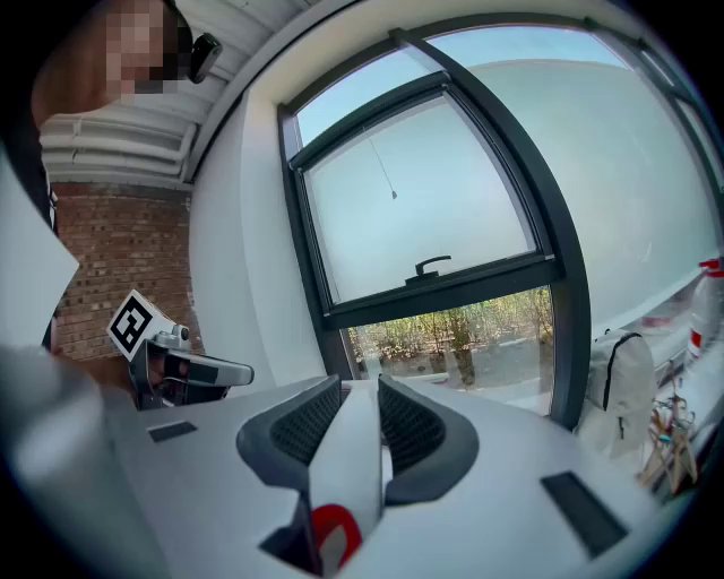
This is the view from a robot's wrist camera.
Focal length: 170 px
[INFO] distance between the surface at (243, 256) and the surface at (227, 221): 21.5 cm.
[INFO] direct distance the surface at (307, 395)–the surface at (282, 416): 2.1 cm.
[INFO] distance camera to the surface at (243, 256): 52.4 cm.
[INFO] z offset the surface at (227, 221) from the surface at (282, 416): 51.3 cm.
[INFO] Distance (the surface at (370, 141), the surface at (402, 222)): 42.9 cm.
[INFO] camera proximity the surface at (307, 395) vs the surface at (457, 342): The surface at (307, 395).
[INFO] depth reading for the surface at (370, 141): 62.4 cm.
